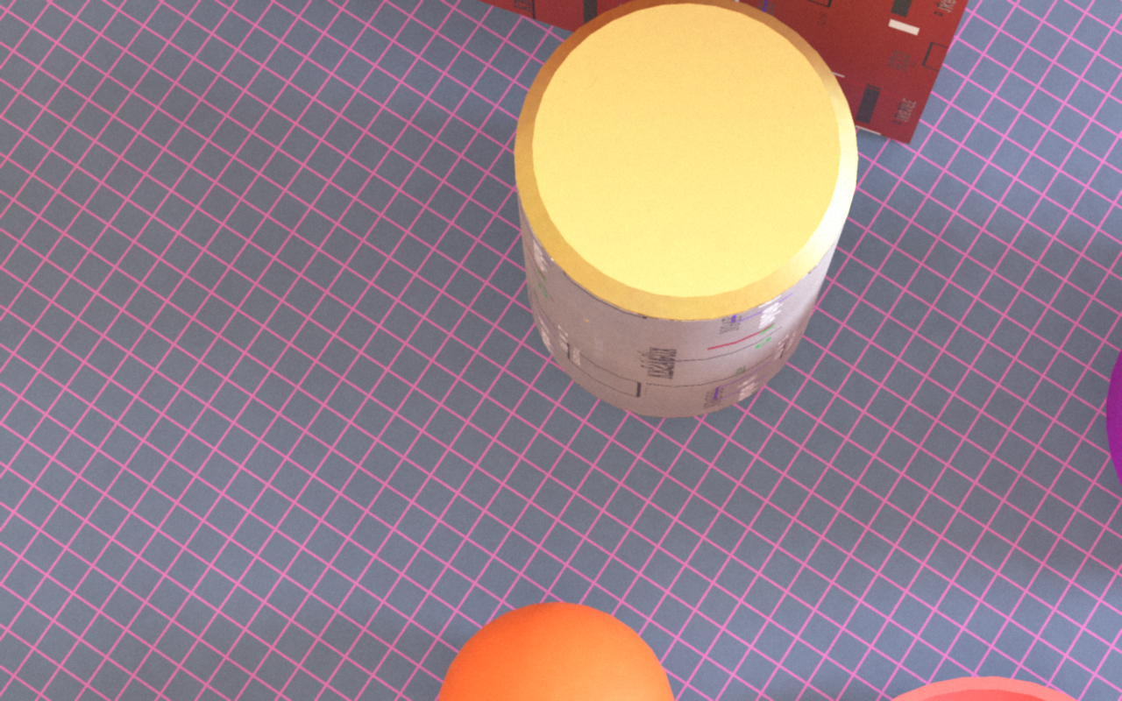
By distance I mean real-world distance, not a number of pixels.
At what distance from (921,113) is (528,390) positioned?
12.2 centimetres

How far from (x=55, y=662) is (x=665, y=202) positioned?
0.674 ft

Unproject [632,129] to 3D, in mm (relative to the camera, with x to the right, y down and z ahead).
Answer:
(15, -47, 500)

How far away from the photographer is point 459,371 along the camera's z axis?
60.1cm

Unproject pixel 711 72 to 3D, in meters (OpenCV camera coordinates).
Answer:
(0.032, -0.060, 0.503)

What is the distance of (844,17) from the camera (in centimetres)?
54.8

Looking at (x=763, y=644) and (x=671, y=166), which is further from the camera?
(x=763, y=644)

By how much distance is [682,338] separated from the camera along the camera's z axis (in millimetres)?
510

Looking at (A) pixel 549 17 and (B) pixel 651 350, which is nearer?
(B) pixel 651 350

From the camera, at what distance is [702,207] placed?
496mm

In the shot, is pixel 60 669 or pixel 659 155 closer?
pixel 659 155

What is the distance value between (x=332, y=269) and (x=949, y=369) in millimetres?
162

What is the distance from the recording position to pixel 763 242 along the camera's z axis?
49.4cm

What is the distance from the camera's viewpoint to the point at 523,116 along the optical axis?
0.504 meters

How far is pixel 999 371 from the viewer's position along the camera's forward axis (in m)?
0.599

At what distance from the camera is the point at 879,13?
0.539 metres

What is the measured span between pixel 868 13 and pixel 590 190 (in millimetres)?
90
